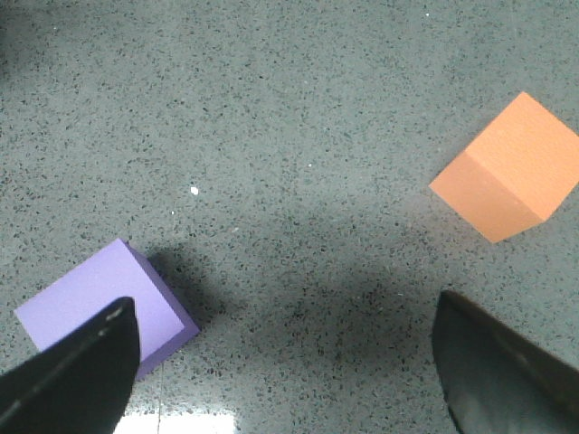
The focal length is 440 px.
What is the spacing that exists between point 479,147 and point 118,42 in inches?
10.53

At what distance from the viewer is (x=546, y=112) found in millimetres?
275

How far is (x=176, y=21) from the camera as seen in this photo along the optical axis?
34.9cm

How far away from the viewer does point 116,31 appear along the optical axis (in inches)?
13.49

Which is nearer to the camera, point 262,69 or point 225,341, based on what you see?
point 225,341

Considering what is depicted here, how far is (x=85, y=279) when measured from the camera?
9.01 inches

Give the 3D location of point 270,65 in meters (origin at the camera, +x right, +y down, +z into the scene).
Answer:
(-0.013, -0.108, 0.343)

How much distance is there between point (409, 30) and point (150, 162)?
9.01 inches

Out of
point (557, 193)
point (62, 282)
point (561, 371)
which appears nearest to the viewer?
point (561, 371)

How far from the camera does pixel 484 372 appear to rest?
0.092 metres

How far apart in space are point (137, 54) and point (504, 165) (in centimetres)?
26.7

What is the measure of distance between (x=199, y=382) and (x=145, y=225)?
107 mm

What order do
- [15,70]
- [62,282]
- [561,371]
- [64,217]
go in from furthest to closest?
[15,70]
[64,217]
[62,282]
[561,371]

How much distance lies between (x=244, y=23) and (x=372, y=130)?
0.132m

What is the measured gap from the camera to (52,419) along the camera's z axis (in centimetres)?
7.5

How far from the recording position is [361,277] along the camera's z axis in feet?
0.983

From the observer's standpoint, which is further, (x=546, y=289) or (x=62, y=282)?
(x=546, y=289)

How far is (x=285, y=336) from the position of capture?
28.5 centimetres

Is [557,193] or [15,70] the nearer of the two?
[557,193]

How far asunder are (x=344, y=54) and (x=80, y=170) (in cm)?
21.3

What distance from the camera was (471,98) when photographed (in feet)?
1.137

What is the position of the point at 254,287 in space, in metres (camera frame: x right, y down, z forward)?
(-0.021, 0.054, 0.293)

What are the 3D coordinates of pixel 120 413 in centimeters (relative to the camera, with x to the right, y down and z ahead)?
(-3.9, 4.8, 10.5)
